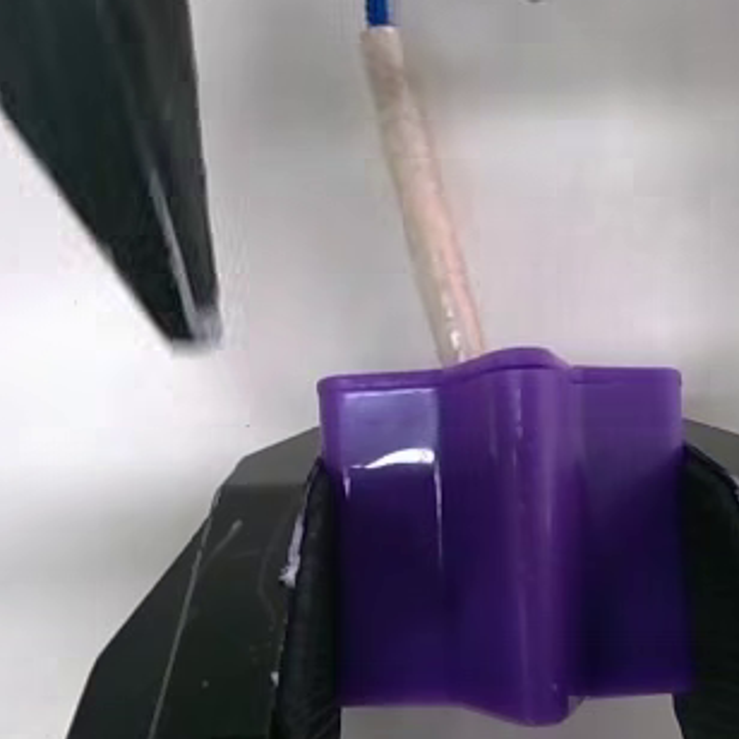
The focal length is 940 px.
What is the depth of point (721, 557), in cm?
7.4
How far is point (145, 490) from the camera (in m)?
0.101
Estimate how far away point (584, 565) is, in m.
0.079
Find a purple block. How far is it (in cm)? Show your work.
Position in the image: (502, 531)
Edges: (497, 352), (521, 723)
Span in pixels = √((521 − 497)² + (723 − 352)²) = 372 px
Real span ≈ 3.0 cm
Distance from the camera = focal length × real span / span in pixels = 940 × 3.0 / 372 = 7.6 cm
